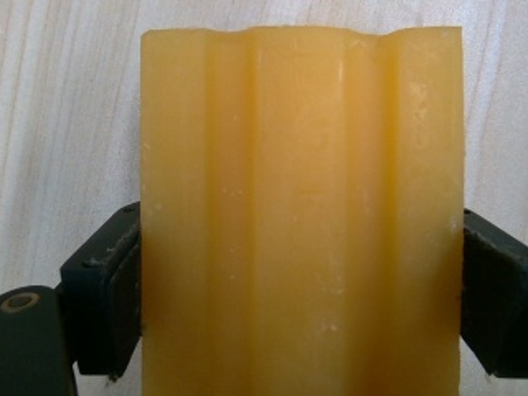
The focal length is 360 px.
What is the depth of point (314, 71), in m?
0.068
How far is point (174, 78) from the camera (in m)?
0.071
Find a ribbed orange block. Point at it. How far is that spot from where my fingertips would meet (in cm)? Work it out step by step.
Where the fingertips would meet: pixel (289, 222), depth ≈ 11.4 cm
Ribbed orange block: pixel (301, 155), depth ≈ 6.9 cm
Ahead = object depth - fingertip depth = 6.9 - 11.4 = -4.5 cm
Right of the fingertips ≈ -0.1 cm
Down from the fingertips ≈ -1.6 cm
Total distance = √(ahead² + right² + down²) = √((-4.5)² + (-0.1)² + (-1.6)²) = 4.8 cm
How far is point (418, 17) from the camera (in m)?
0.108
